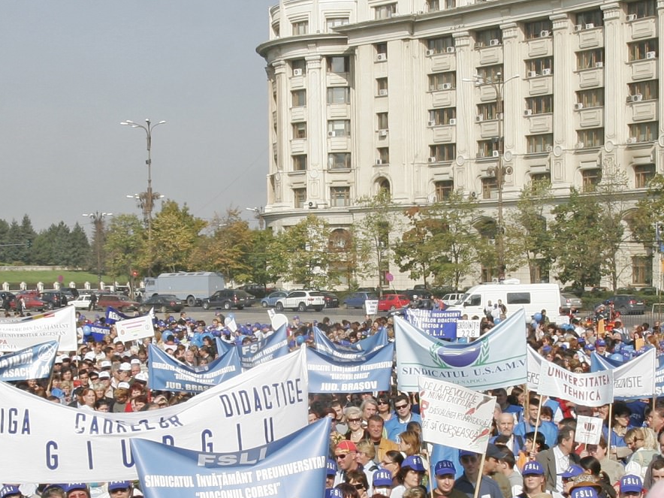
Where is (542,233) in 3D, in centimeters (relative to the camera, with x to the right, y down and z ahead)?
(1249, -79, 7319)

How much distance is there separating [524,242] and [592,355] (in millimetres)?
52547

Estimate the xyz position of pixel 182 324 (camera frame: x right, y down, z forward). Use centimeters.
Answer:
(-515, 263, 4207)

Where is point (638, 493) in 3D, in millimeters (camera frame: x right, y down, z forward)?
(2671, 2142, 10569)

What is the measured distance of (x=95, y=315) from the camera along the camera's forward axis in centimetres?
5679

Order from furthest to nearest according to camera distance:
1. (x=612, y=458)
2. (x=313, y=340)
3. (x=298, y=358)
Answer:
(x=313, y=340) → (x=612, y=458) → (x=298, y=358)

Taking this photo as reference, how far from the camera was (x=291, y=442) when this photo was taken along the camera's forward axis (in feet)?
31.9

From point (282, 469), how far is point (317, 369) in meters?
9.12

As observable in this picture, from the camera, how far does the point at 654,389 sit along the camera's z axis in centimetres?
1738

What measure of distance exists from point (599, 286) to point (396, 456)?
6064 cm

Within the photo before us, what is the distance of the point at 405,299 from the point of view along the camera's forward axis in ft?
238

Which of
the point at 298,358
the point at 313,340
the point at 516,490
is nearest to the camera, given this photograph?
the point at 298,358

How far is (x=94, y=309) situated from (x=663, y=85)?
3708 cm

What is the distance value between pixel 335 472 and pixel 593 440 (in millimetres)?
3789

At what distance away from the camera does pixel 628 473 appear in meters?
12.4

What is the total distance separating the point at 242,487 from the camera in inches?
374

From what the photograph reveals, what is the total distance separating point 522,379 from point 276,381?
18.8ft

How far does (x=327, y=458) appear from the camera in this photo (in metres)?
10.1

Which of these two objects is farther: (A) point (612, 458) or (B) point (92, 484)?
(A) point (612, 458)

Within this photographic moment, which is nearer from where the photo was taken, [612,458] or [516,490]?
[516,490]

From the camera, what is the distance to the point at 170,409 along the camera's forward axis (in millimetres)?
10942

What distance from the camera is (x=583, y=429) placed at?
51.8ft
